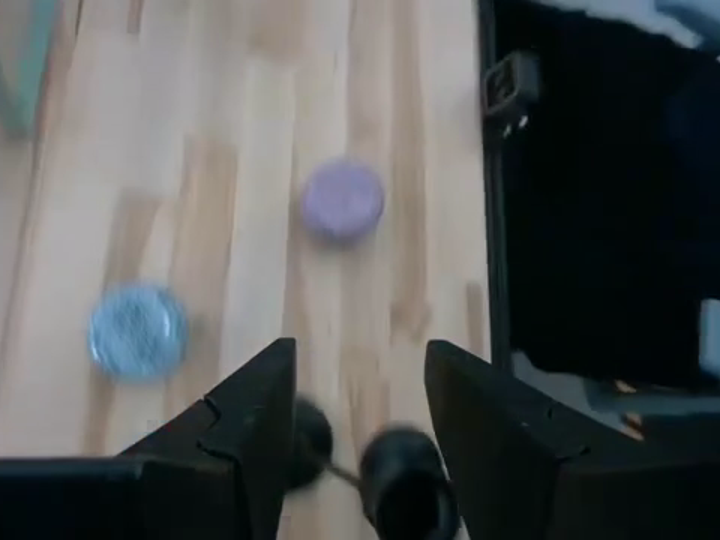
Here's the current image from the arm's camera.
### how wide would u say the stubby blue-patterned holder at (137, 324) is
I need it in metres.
Roughly 0.062 m

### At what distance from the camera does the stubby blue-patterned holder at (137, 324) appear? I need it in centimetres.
Roughly 32.2 cm

